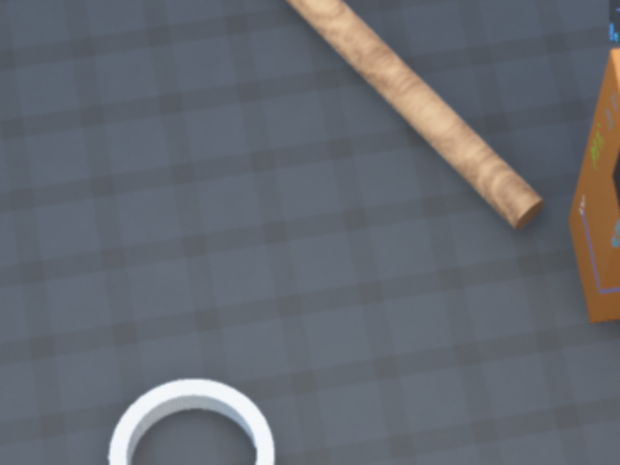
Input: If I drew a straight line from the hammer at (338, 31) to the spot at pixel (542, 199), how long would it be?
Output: About 0.17 meters apart.
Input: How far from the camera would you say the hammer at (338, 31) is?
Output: The depth is 1.27 meters.
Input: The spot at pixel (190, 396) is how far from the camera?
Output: Around 1.17 meters.
